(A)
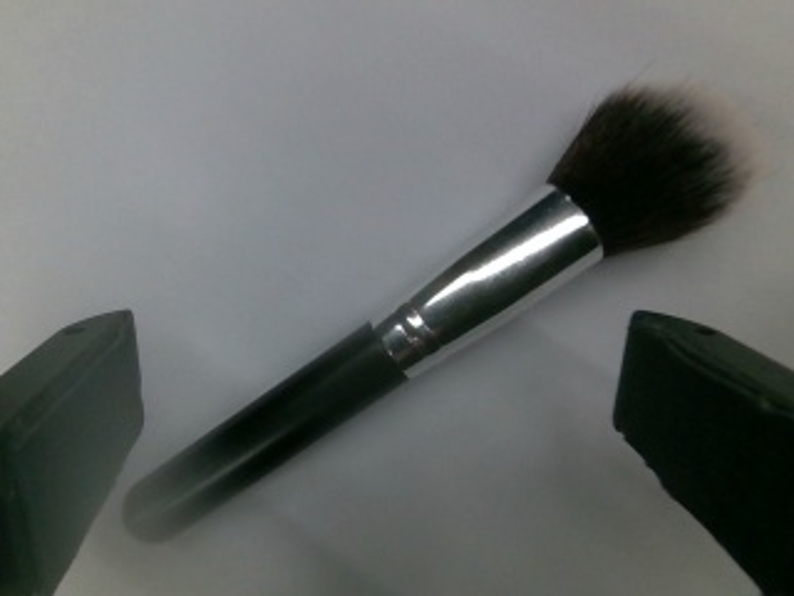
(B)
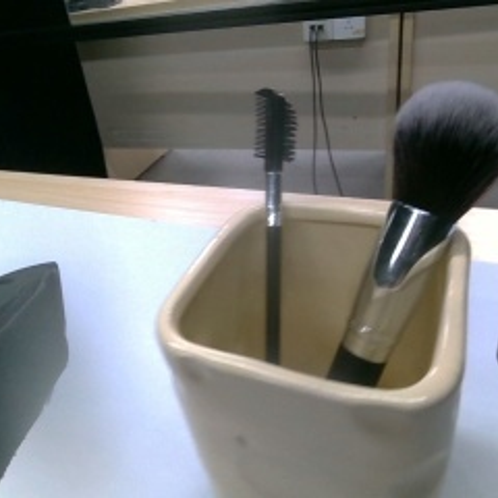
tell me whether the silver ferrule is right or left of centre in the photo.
Right
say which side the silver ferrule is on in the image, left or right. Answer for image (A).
Right
